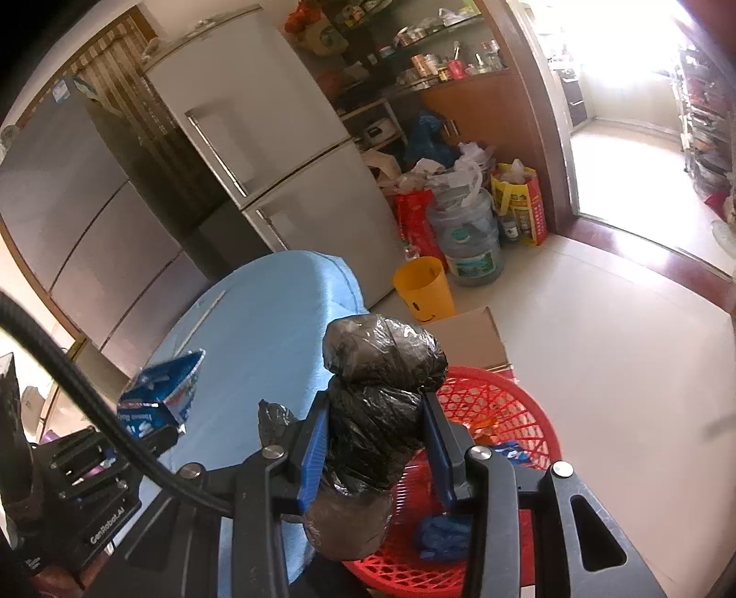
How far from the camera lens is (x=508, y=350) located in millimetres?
868

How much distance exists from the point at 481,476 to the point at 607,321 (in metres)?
1.03

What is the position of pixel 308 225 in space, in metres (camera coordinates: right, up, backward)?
(-0.240, 0.366, -1.006)

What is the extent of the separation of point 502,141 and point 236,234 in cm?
148.0

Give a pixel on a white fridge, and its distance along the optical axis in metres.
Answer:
(276,138), 0.808 metres

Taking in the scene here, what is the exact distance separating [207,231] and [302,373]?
57.22 inches

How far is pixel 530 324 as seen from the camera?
0.89 meters

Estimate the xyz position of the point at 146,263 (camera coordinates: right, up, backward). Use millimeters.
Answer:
(-782, 204, -732)

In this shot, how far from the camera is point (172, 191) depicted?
3.844 feet

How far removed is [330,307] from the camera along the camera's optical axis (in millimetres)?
405

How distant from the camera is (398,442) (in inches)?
4.13

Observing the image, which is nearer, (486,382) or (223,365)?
(486,382)

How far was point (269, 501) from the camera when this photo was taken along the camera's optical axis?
2.19 inches

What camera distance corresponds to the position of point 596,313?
77.1cm

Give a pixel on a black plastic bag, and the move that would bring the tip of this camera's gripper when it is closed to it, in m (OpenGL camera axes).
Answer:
[377,396], offset (0.001, 0.008, 0.022)

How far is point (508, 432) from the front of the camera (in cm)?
27.5

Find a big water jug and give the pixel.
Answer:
[469, 239]

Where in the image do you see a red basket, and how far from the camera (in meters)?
(515, 405), 0.251 meters

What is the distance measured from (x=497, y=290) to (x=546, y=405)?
1.737ft

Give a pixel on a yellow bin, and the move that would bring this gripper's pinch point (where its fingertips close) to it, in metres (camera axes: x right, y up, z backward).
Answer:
[423, 290], offset (0.173, 0.146, -0.819)

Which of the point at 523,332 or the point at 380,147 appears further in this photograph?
the point at 380,147

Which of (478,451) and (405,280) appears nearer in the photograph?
(478,451)
